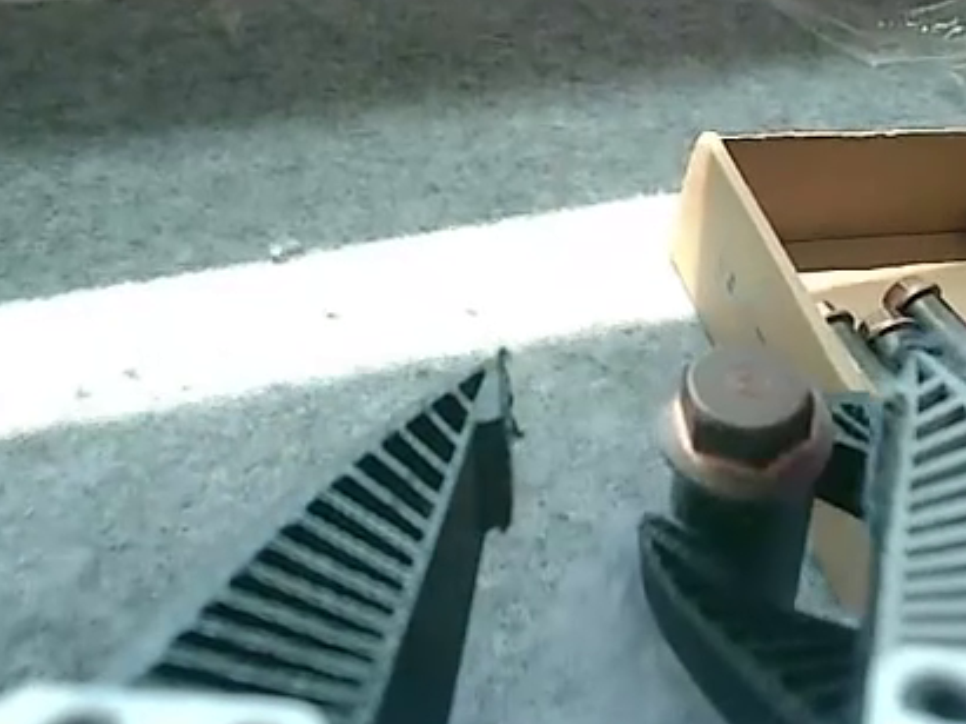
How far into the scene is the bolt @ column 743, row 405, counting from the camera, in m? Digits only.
0.124
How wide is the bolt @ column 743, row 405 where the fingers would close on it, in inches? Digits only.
0.6
